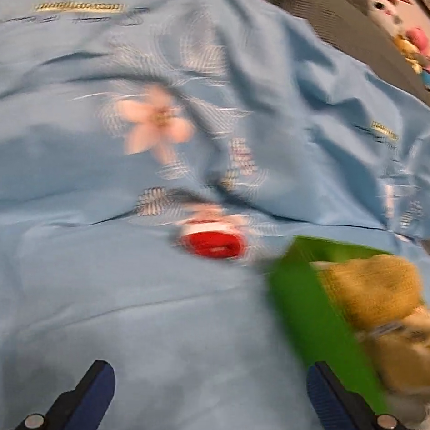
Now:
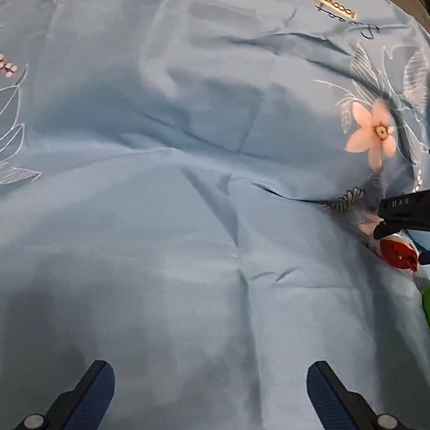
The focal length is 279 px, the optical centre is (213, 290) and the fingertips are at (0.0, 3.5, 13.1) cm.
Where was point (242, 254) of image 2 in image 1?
[22, 306]
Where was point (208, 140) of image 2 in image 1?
[3, 198]
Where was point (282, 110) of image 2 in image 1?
[48, 144]
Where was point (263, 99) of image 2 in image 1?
[27, 143]
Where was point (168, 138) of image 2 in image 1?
out of view
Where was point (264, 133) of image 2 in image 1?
[43, 173]
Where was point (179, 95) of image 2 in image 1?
out of view
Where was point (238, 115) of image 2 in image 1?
[14, 167]
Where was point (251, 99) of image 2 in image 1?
[17, 148]
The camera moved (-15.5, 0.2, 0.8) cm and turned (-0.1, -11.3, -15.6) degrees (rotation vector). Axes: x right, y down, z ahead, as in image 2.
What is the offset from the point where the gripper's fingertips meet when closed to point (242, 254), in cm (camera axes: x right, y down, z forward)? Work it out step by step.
Match in image 1: (22, 306)
Lens distortion: too large to triangulate
Depth by eye: about 23.3 cm
Right of the camera = (x - centre x) * depth / focal length = (242 - 213) * 23.3 / 279 = 2.4 cm
Down from the camera = (y - centre y) * depth / focal length = (254 - 290) * 23.3 / 279 = -3.0 cm
From the fingertips = (right, down, depth) - fingertips = (2.4, -3.0, 23.3) - (0.0, 3.5, 13.1) = (2.4, -6.5, 10.2) cm
Is that point where the fingertips would close? no
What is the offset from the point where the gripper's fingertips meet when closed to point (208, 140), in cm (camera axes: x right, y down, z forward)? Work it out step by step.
Match in image 1: (3, 198)
Lens distortion: too large to triangulate
Depth by eye: about 28.2 cm
Right of the camera: about -0.5 cm
Down from the camera: about -16.9 cm
From the fingertips = (right, down, depth) - fingertips = (-0.5, -16.9, 28.2) - (0.0, 3.5, 13.1) = (-0.5, -20.4, 15.1) cm
Is that point where the fingertips would close? no
